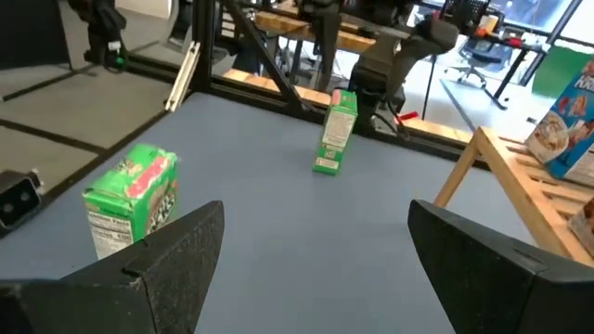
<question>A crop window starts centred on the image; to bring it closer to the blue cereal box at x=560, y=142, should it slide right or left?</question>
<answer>right</answer>
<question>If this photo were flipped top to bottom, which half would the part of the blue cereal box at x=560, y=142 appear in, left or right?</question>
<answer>right</answer>
